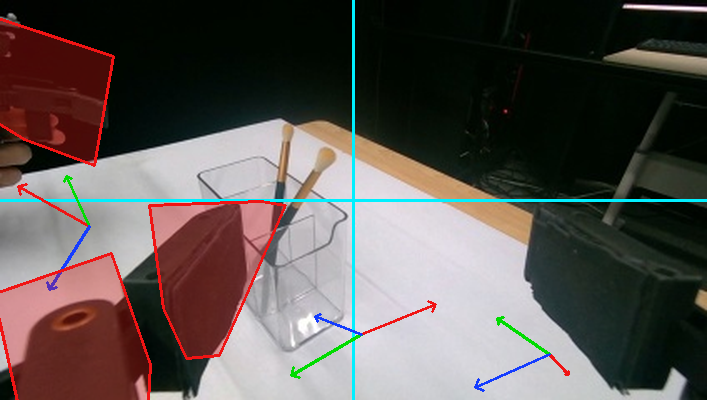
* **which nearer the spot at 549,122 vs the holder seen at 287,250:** the holder seen at 287,250
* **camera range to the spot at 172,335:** 6 cm
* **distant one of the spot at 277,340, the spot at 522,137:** the spot at 522,137
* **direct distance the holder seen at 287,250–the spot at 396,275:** 12 cm
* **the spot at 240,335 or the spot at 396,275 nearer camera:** the spot at 240,335
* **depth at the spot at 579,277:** 8 cm
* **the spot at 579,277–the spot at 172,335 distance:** 8 cm
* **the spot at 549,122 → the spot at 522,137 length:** 30 cm
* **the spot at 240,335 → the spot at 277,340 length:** 3 cm
